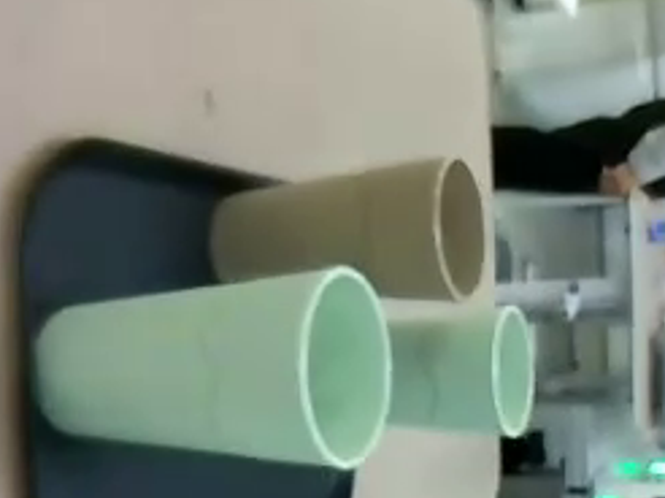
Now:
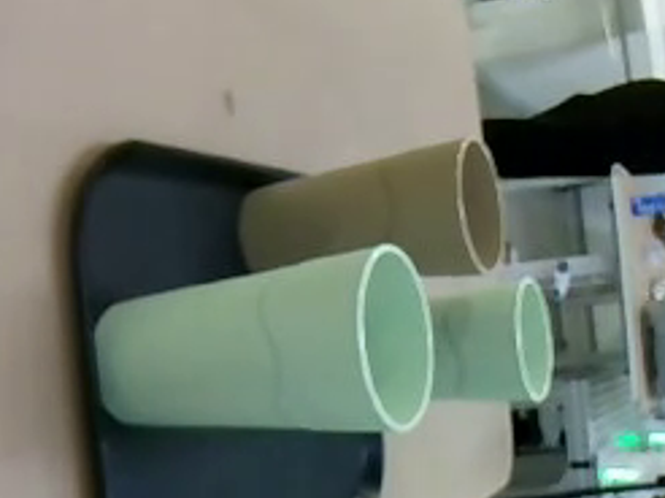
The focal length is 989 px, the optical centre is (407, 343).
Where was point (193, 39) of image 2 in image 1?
[175, 34]
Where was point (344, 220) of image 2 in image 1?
[316, 234]
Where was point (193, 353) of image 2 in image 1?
[133, 368]
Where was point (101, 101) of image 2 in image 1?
[66, 94]
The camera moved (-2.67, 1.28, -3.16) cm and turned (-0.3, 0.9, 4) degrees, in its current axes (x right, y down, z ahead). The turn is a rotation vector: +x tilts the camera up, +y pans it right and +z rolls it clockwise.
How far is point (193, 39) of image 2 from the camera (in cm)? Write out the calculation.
In image 1: (175, 34)
Lens distortion: too large to triangulate
Depth by eye ≈ 60.5 cm
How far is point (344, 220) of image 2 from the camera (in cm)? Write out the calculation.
In image 1: (316, 234)
Lens distortion: small
Without the rotation = (316, 234) rotated by (0.3, -0.9, -4) degrees = (293, 236)
Parallax in x = 293 - 344 = -51 px
Pixels from centre = 293 - 407 = -114 px
Depth = (focal length × move right - pixels from centre × move ahead) / parallax = (989 × (-2.67) - (-114) × (-3.16)) / (-51) = (-2640.63 - 360.24) / (-51) = -3000.87 / (-51) = 58.8 cm
